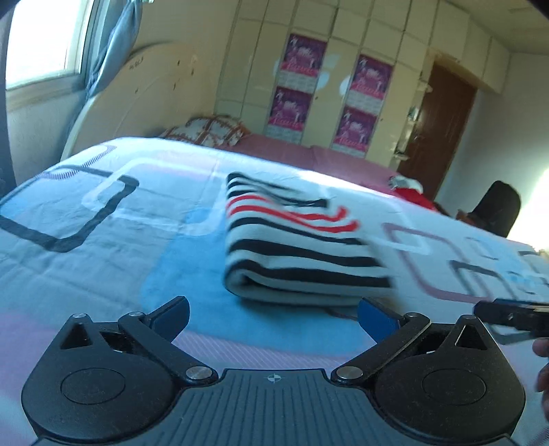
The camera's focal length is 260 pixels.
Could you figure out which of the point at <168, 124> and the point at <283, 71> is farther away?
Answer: The point at <283, 71>
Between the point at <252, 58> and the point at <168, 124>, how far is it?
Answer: 1.38 meters
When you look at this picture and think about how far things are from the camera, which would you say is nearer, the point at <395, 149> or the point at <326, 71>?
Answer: The point at <326, 71>
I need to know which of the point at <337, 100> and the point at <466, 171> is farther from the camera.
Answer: The point at <466, 171>
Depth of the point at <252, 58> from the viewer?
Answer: 2.18 meters
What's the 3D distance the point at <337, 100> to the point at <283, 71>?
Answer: 0.64 meters
